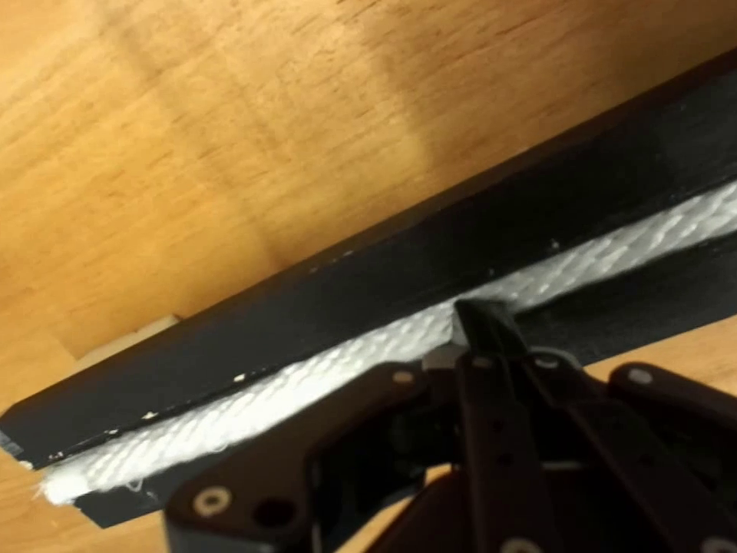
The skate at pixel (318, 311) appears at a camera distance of 17.7 centimetres.
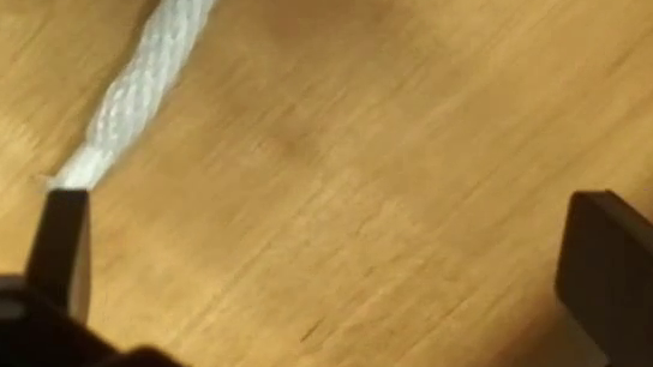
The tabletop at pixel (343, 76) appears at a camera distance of 31.0 centimetres.
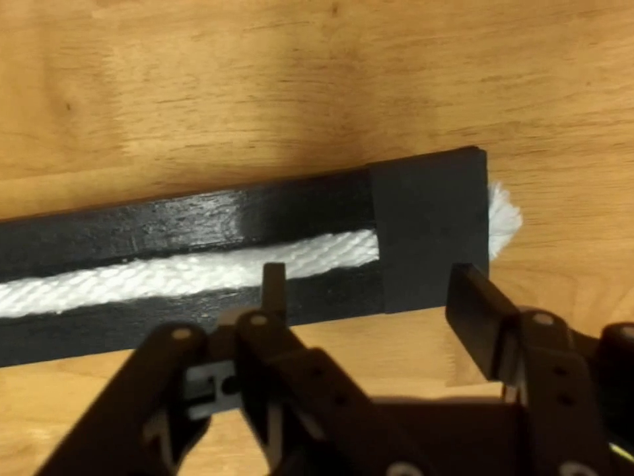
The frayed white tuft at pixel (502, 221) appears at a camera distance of 22.3 centimetres.
